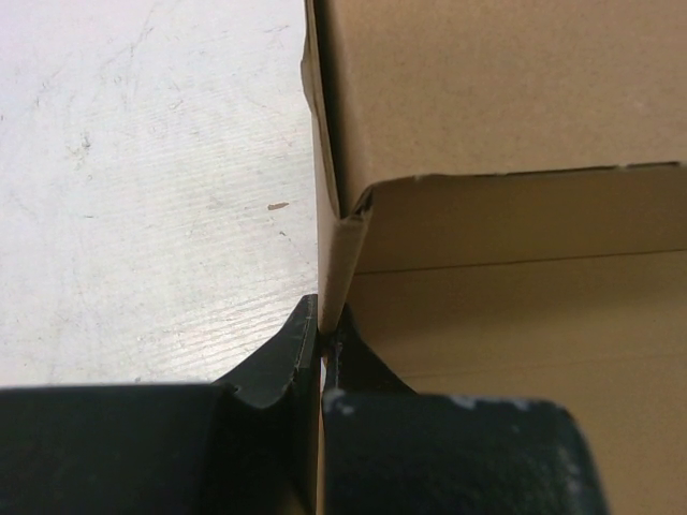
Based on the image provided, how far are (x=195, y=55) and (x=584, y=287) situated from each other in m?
0.28

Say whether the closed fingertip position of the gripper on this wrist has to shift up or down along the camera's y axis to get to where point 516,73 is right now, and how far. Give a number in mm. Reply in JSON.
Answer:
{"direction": "up", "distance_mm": 53}

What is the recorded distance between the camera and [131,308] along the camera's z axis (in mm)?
235

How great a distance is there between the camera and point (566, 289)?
9.54 inches

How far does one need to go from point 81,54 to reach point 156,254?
0.477ft

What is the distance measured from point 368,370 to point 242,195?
188mm

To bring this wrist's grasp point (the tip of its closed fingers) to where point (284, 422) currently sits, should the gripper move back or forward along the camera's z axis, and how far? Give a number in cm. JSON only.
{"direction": "back", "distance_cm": 9.6}

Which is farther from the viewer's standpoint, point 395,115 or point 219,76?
point 219,76

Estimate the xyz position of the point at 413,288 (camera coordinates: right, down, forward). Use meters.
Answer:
(0.040, 0.014, 0.234)

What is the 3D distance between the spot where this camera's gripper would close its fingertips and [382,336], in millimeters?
88

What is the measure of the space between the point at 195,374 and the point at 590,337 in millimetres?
223

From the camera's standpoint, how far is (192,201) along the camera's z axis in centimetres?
24.9

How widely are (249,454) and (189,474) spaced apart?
0.061 ft

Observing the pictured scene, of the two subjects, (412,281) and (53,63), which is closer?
(412,281)

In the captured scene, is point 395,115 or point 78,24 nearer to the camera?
point 395,115

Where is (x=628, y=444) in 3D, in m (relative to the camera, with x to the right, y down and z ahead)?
(0.159, 0.101, 0.231)

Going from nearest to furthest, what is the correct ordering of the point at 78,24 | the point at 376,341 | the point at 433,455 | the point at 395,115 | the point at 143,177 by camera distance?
the point at 433,455
the point at 395,115
the point at 376,341
the point at 143,177
the point at 78,24

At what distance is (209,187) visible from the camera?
251 mm

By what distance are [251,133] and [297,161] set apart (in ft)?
0.11

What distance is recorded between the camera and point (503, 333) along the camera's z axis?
9.26 inches

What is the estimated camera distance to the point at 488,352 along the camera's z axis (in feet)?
0.76

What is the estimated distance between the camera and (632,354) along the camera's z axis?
0.24m

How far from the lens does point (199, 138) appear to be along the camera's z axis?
0.845ft

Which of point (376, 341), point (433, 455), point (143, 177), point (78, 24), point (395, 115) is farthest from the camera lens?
point (78, 24)

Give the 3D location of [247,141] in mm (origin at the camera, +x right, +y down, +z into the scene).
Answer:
(-57, -74, 258)

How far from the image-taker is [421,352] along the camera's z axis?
0.23 m

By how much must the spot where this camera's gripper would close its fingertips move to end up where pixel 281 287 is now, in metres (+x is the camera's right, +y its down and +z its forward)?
(-0.029, -0.003, 0.090)
